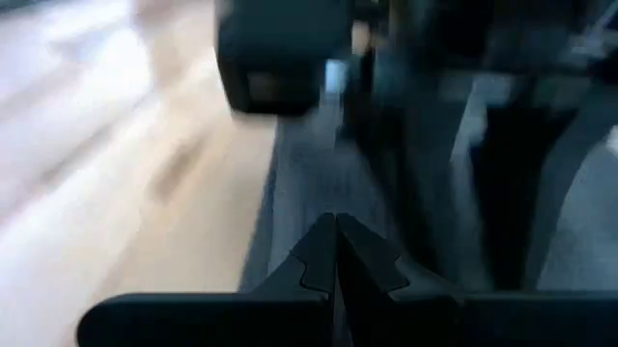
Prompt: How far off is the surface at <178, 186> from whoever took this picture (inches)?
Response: 5.4 in

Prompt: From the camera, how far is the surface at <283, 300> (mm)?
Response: 35 mm

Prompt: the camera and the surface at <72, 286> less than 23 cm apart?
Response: yep

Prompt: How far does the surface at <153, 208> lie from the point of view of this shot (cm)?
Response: 12.7 cm

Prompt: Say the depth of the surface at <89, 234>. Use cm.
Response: 11.4 cm

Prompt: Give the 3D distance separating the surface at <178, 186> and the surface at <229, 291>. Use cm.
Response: 5.5 cm

